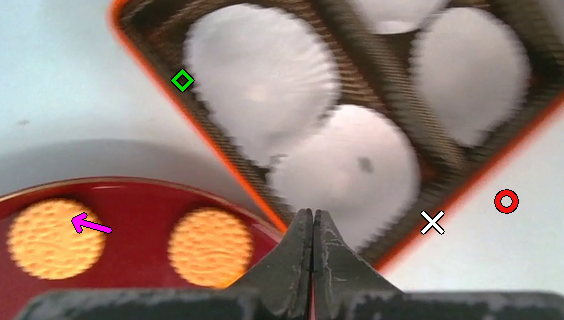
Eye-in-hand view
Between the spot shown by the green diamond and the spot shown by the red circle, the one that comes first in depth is the spot shown by the green diamond.
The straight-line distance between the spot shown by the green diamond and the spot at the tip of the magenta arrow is 10.5 cm.
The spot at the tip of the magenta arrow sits 24.7 cm from the camera.
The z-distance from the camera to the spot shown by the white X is 27.1 cm.
